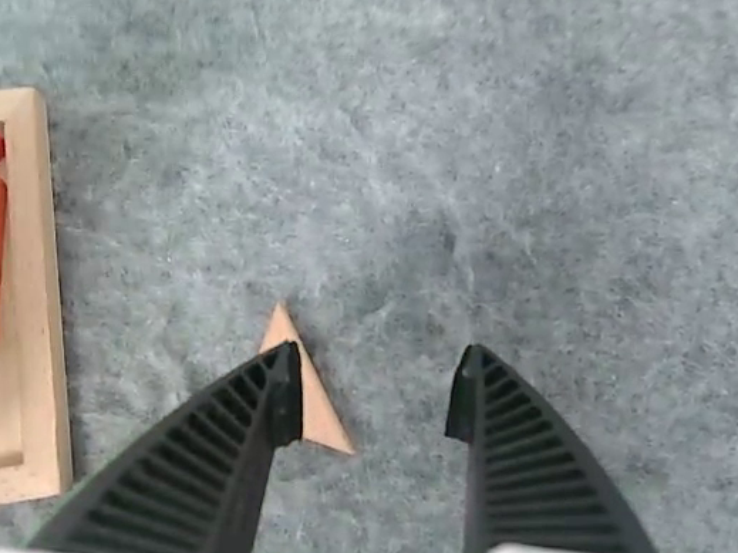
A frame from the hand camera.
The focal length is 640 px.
[INFO] depth at point [539, 226] (centimetres): 20.3
[INFO] 3D distance between point [565, 401] and point [434, 454] (centimetres): 4.2
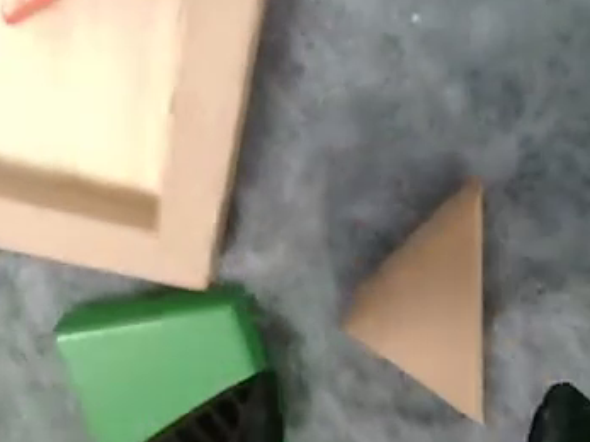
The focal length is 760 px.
[INFO] depth at the tan triangle at [431, 305] (centimetres): 12.5
[INFO] 3D distance between point [349, 230] and the tan triangle at [431, 305] (centimetres): 2.0
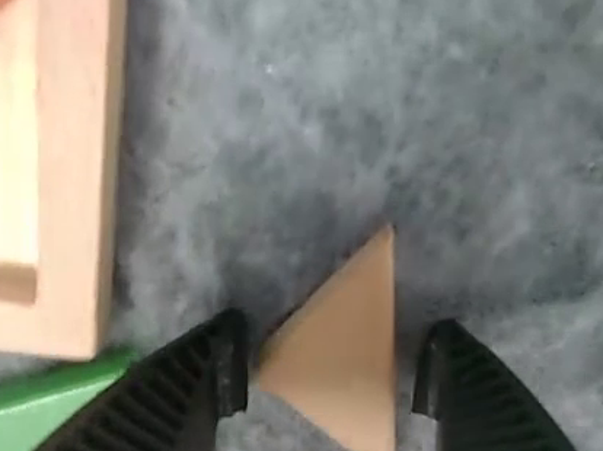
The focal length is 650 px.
[INFO] depth at point [427, 259] (centimetres): 11.4
[INFO] 3D distance between the tray at [80, 98] and the tan triangle at [348, 316] (centimetres): 5.4
